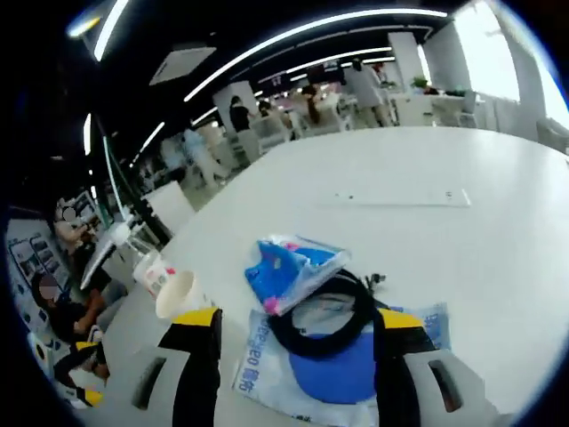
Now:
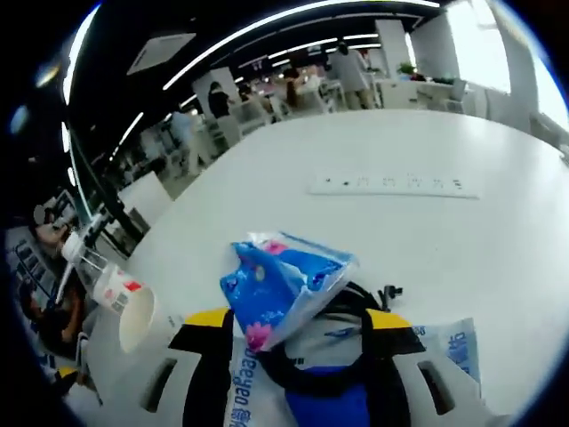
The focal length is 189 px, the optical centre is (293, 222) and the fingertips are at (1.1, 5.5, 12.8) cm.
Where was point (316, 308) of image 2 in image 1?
[316, 283]
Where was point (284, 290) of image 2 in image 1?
[294, 271]
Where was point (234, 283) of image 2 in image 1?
[256, 272]
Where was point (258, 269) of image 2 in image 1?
[276, 260]
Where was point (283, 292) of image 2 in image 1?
[294, 274]
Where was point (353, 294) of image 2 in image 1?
[348, 281]
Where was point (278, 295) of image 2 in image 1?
[291, 277]
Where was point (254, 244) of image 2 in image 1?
[274, 242]
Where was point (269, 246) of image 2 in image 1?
[286, 245]
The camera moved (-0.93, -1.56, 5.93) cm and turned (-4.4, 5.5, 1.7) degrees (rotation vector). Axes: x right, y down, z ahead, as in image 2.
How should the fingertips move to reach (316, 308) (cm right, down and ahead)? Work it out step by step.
Same point in image 1: (316, 283)
Lens distortion: too large to triangulate
Depth by eye ≈ 12.6 cm
Right of the camera ≈ 1.6 cm
Down from the camera ≈ 6.2 cm
Offset = (right, down, depth) - fingertips = (1.6, 6.2, 12.6) - (1.1, 5.5, 12.8) = (0.5, 0.7, -0.2) cm
Between the fingers? yes
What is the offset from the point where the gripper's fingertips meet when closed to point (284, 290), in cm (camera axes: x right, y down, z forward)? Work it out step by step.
Same point in image 1: (294, 271)
Lens distortion: small
Without the rotation = (294, 271) rotated by (4.4, -5.5, -1.7) degrees = (277, 256)
Disparity in y = 256 - 290 = -34 px
Pixels from centre = 256 - 222 = 34 px
Depth = (focal length * move down - pixels from centre * move ahead) / disparity = (189 * (-1.56) - 34 * 5.93) / (-34) = (-294.84 - 201.62) / (-34) = -496.46 / (-34) = 14.6 cm
Right of the camera ≈ -0.7 cm
Down from the camera ≈ 5.5 cm
Offset = (right, down, depth) - fingertips = (-0.7, 5.5, 14.6) - (1.1, 5.5, 12.8) = (-1.8, 0.0, 1.8) cm
Between the fingers? no
